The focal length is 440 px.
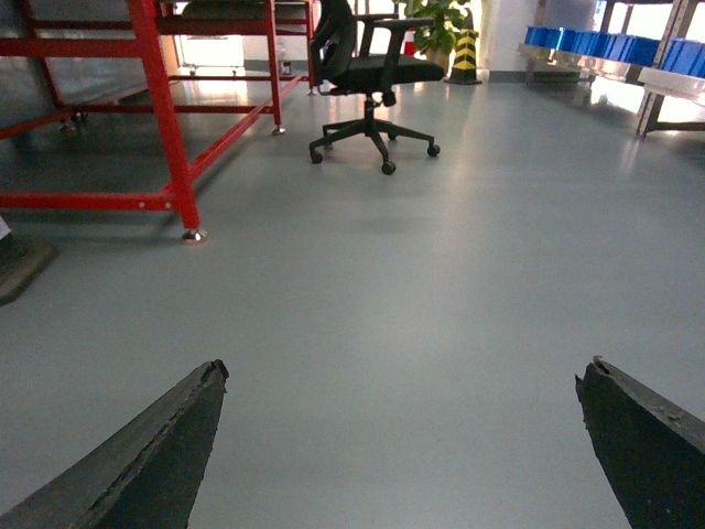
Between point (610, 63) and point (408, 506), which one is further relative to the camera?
point (610, 63)

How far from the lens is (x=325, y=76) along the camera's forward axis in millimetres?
1891

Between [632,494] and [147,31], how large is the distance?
4.327 ft

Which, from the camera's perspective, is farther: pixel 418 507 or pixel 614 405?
pixel 418 507

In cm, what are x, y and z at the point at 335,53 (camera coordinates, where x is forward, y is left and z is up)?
(183.7, 9.8, 93.2)

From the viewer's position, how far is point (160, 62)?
113.4cm

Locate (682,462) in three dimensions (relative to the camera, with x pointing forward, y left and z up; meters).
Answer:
(0.070, -0.052, -0.030)

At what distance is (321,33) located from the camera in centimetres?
184.5

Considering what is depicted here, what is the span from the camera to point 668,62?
2.194 metres

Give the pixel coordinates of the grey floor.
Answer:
(441,288)

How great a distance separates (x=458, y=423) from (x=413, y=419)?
83 millimetres

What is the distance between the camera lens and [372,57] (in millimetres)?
2008

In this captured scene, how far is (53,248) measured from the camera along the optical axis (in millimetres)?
1326

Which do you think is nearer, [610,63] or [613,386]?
[613,386]

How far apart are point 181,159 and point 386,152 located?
37.81 inches

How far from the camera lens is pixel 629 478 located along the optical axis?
0.083 meters

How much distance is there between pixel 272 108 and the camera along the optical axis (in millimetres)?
2507

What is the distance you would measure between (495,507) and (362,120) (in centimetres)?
184.4
